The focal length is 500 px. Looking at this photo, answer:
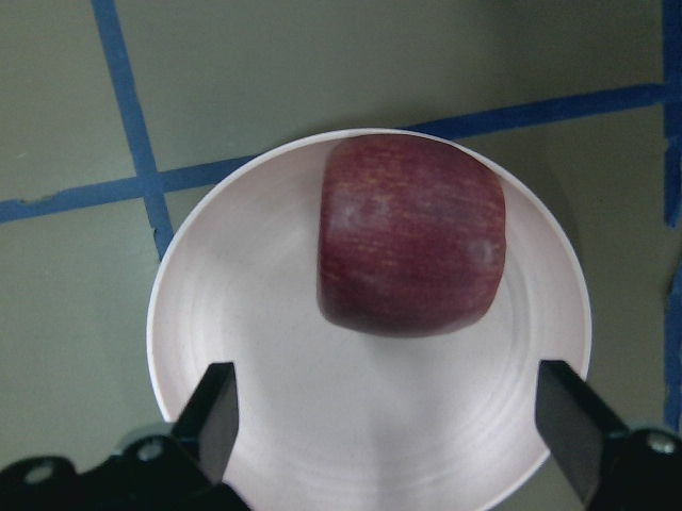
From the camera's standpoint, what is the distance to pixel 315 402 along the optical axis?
0.838 ft

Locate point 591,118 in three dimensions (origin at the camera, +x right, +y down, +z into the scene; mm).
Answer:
(108, -60, 222)

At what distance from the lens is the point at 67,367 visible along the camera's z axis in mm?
256

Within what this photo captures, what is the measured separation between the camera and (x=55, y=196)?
232 mm

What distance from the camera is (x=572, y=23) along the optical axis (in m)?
0.212

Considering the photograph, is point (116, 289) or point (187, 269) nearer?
point (187, 269)

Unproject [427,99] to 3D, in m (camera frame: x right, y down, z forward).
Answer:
(0.034, -0.068, 0.220)

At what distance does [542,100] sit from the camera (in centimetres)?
22.0

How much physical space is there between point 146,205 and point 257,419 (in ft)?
0.391

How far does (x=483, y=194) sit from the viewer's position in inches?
6.40

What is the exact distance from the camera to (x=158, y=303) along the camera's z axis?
0.714ft

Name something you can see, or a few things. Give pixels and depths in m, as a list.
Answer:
- plate [320, 426]: 0.259 m

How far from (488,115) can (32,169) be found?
0.686 feet

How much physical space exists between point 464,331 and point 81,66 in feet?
0.699

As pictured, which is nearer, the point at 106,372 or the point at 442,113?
the point at 442,113

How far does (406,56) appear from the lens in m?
0.215

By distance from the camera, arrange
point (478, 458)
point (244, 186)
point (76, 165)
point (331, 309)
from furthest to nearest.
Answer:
point (478, 458)
point (76, 165)
point (244, 186)
point (331, 309)

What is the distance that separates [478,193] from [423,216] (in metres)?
0.021
